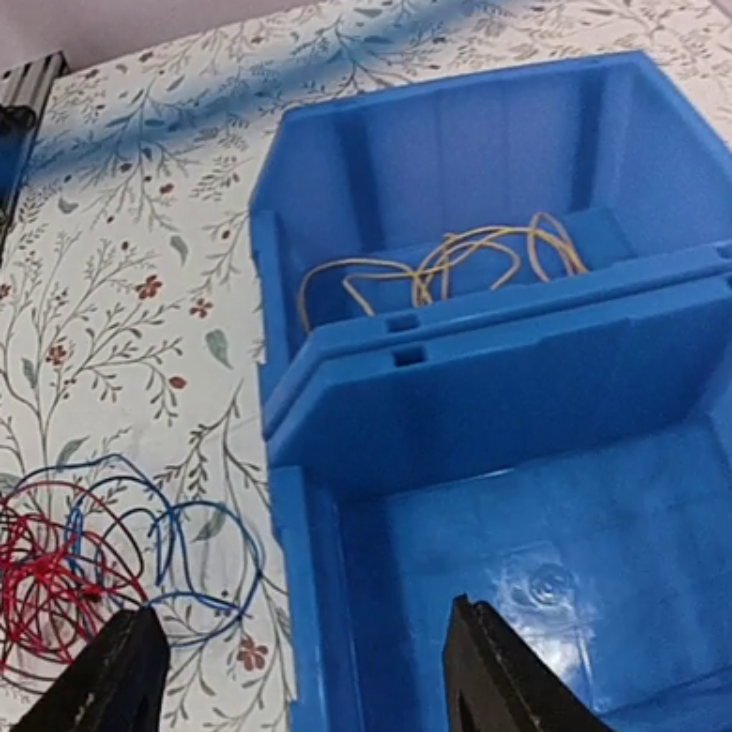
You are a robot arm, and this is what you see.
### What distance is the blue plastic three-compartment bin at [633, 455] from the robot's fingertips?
25.3 centimeters

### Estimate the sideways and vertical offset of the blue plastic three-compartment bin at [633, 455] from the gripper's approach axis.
right 16.9 centimeters, then down 9.8 centimeters

